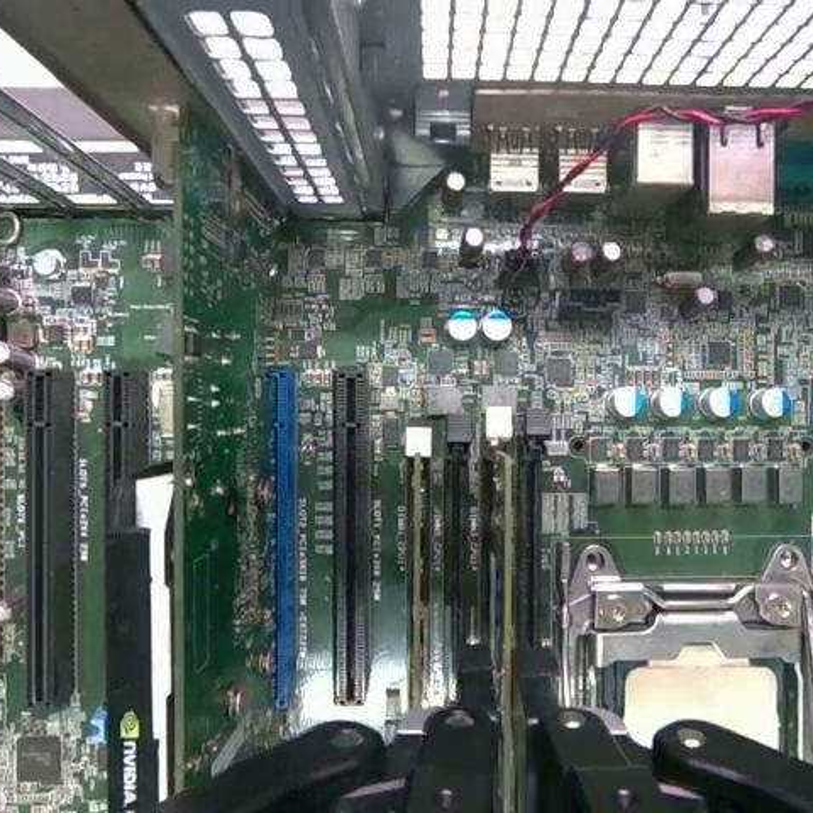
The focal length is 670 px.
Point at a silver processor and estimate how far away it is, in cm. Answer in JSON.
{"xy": [690, 702], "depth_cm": 18.3}
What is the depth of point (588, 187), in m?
0.174
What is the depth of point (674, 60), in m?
0.142
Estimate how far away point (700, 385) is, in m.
0.191
